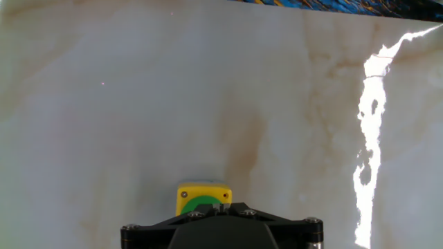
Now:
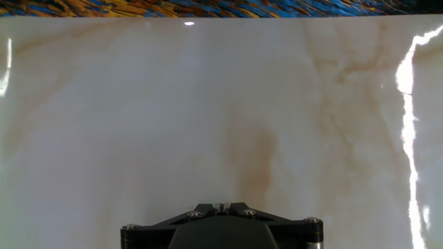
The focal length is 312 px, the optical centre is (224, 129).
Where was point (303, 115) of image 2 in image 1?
[292, 104]
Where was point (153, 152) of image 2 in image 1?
[151, 126]
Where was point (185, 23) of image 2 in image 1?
[190, 0]
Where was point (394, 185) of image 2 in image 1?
[362, 173]
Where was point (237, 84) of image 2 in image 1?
[236, 69]
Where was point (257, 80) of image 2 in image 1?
[254, 66]
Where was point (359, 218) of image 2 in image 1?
[328, 198]
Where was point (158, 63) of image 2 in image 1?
[161, 39]
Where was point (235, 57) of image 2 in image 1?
[236, 41]
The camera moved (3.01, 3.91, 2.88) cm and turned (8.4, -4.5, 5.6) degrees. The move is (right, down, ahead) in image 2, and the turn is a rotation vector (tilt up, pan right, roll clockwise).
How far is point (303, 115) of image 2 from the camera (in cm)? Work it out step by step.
Match in image 1: (292, 104)
Lens distortion: small
With the camera's turn undone = (292, 104) rotated by (-8.4, 4.5, -5.6) degrees = (317, 142)
Parallax in y = 142 - 115 = 27 px
Pixels from centre = 142 - 129 = 13 px
Depth = (focal length * move down - pixels from centre * move ahead) / parallax = (312 * 3.91 - 13 * 2.88) / 27 = (1219.92 - 37.44) / 27 = 1182.48 / 27 = 43.8 cm
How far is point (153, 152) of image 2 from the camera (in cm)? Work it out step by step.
Match in image 1: (151, 126)
Lens distortion: small
With the camera's turn undone = (151, 126) rotated by (-8.4, 4.5, -5.6) degrees = (178, 178)
Parallax in y = 178 - 152 = 26 px
Pixels from centre = 178 - 129 = 49 px
Depth = (focal length * move down - pixels from centre * move ahead) / parallax = (312 * 3.91 - 49 * 2.88) / 26 = (1219.92 - 141.12) / 26 = 1078.8 / 26 = 41.5 cm
